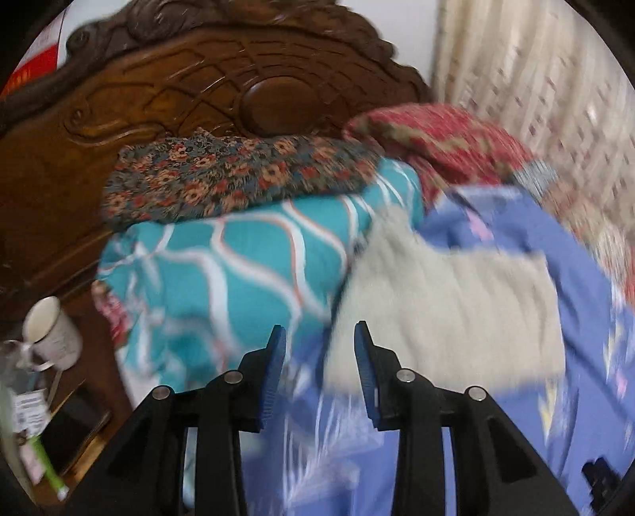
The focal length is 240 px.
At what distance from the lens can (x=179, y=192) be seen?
0.30m

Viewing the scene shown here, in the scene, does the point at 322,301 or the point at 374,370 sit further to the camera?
the point at 322,301

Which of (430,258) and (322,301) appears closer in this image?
(322,301)

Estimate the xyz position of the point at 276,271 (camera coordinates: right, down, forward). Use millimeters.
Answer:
(-43, 1, 249)

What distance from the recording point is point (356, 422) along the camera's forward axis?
0.23 m

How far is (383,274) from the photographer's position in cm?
30.6

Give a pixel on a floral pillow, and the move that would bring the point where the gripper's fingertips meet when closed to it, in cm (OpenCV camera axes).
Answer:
(222,179), offset (-13.5, -16.4, 17.9)

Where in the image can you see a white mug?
(52,330)

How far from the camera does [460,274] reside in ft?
1.16

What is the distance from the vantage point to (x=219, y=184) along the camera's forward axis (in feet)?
1.00

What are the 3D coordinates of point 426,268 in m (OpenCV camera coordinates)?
(0.169, -0.004, 0.360)

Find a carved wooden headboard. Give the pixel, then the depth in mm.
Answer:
(167, 103), 320 mm

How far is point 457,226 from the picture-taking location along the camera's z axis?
0.44 metres

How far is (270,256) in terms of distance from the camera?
0.25 m

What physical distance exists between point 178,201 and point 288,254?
0.613ft

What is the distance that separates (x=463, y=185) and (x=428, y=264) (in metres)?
0.24

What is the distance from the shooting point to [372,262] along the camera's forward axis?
0.30 m

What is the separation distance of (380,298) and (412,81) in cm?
99.5

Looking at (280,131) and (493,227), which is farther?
(280,131)

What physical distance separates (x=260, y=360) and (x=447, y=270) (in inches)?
14.22
